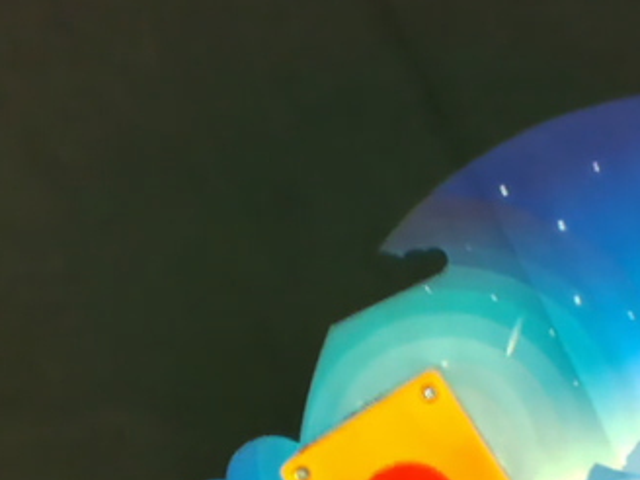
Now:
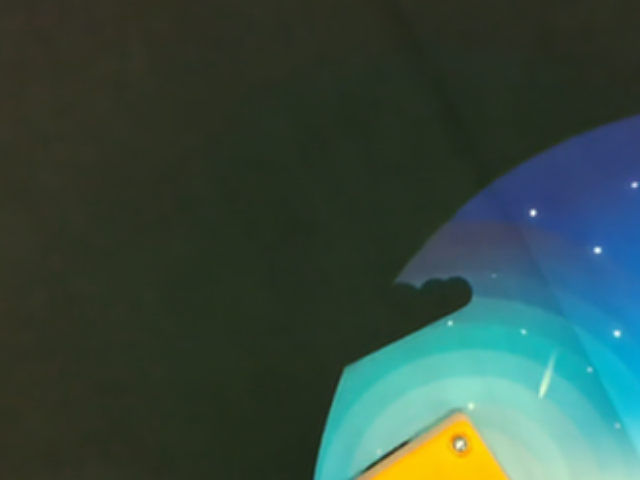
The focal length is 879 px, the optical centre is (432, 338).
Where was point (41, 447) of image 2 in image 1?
[60, 394]
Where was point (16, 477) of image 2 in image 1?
[37, 419]
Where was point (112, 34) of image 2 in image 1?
[126, 22]
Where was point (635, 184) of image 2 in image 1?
[596, 167]
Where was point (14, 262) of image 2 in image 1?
[37, 227]
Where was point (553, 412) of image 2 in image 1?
[518, 370]
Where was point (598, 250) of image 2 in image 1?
[561, 226]
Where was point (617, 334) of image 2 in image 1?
[577, 301]
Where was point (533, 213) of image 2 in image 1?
[505, 192]
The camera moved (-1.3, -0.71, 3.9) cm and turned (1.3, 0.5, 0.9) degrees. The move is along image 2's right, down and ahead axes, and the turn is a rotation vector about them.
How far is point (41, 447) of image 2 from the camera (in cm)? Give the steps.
In image 1: (60, 394)
Lens distortion: small
With the camera's turn undone = (60, 394) rotated by (-1.3, -0.5, -0.9) degrees = (51, 420)
Shift in y = 420 - 447 = -27 px
Pixels from centre = 420 - 338 = 82 px
Depth = (focal length * move down - pixels from centre * move ahead) / shift = (879 * (-0.71) - 82 * 3.9) / (-27) = (-624.09 - 319.8) / (-27) = -943.89 / (-27) = 35.0 cm
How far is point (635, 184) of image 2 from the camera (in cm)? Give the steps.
In image 1: (596, 167)
Lens distortion: small
With the camera's turn undone = (596, 167) rotated by (-1.3, -0.5, -0.9) degrees = (585, 185)
Shift in x = 585 - 635 = -50 px
Pixels from centre = 585 - 432 = 153 px
Depth = (focal length * move right - pixels from centre * move ahead) / shift = (879 * (-1.3) - 153 * 3.9) / (-50) = (-1142.7 - 596.7) / (-50) = -1739.4 / (-50) = 34.8 cm
